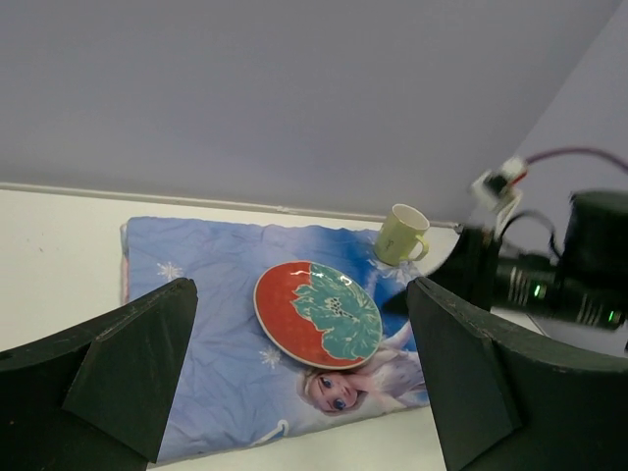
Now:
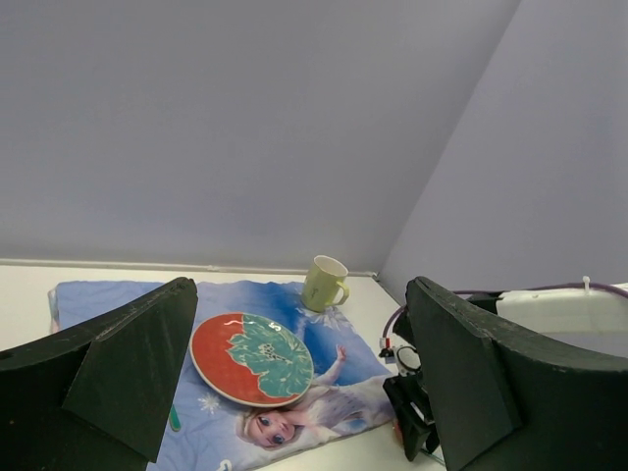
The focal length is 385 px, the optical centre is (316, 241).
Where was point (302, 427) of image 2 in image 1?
[366, 393]
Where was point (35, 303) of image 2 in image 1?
[108, 238]
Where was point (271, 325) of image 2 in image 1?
[340, 278]
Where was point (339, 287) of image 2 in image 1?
[417, 241]
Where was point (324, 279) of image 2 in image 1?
[402, 231]
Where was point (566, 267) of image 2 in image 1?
out of view
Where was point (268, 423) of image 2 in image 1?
[330, 385]
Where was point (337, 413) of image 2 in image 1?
[404, 382]
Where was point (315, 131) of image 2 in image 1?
[407, 57]
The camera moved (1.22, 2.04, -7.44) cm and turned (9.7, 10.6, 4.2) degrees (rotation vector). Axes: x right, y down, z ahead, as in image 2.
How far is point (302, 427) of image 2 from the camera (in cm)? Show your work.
Same point in image 1: (366, 393)
Lens distortion: small
Corrected for the turn = (366, 393) rotated by (-9.7, -10.6, -4.2) degrees = (310, 471)
Disparity in y = 471 - 427 = 44 px
Pixels from centre = 471 - 241 = 230 px
Depth = (focal length × move down - pixels from centre × move ahead) / disparity = (385 × 2.04 - 230 × (-7.44)) / 44 = (785.4 - (-1711.2)) / 44 = 2496.6 / 44 = 56.7 cm
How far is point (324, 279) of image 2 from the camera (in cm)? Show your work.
Same point in image 1: (402, 231)
Lens distortion: small
Corrected for the turn = (402, 231) rotated by (-9.7, -10.6, -4.2) degrees = (331, 293)
Disparity in y = 293 - 279 = 14 px
Pixels from centre = 293 - 241 = 52 px
Depth = (focal length × move down - pixels from centre × move ahead) / disparity = (385 × 2.04 - 52 × (-7.44)) / 14 = (785.4 - (-386.88)) / 14 = 1172.28 / 14 = 83.7 cm
